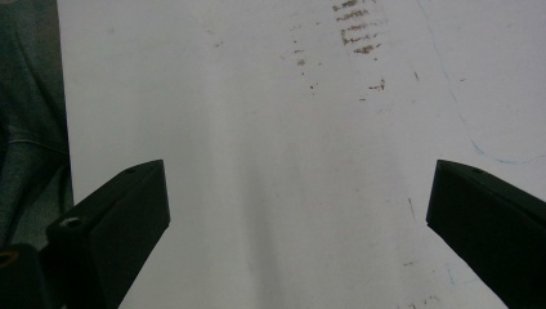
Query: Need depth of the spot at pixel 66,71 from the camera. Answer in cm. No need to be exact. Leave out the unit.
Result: 21
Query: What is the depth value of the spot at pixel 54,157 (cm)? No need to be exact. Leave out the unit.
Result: 31
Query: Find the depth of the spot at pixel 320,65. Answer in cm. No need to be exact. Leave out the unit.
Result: 22
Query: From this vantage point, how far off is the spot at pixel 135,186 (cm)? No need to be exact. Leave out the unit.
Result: 7
